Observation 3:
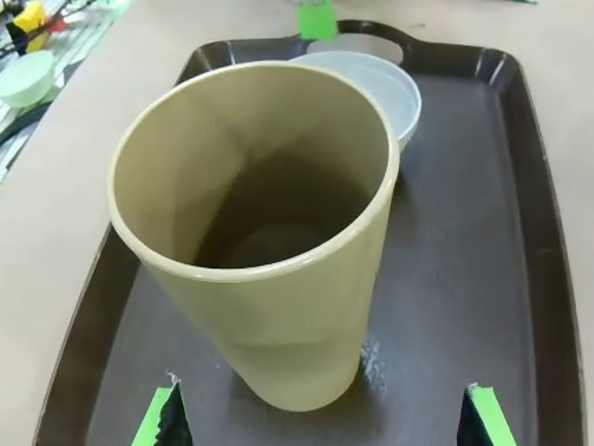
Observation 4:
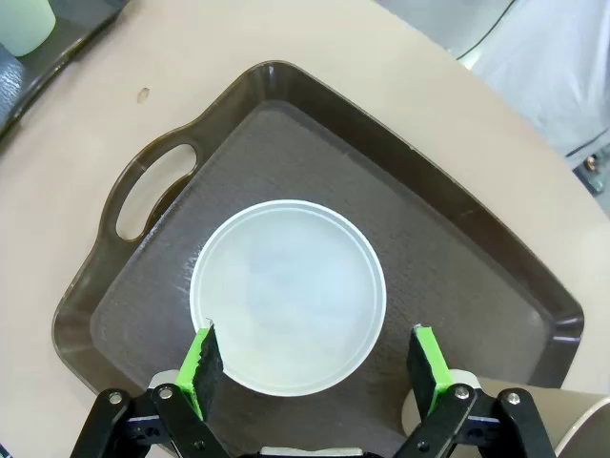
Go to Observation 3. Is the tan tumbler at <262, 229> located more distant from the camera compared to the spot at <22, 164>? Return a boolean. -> false
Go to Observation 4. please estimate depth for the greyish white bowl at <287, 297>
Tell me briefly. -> It's roughly 8.9 inches from the lens.
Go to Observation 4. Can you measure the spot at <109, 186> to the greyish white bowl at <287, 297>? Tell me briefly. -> Around 6.6 inches, point to point.
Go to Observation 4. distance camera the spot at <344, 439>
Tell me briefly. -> Estimated at 9.1 inches.
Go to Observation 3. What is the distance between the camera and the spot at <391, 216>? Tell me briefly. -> Maybe 12.9 inches.
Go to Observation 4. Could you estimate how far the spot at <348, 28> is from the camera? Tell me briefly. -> The depth is 11.8 inches.
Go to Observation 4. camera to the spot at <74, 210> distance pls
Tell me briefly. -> Approximately 9.3 inches.
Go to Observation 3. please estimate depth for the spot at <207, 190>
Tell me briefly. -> That's 7.8 inches.
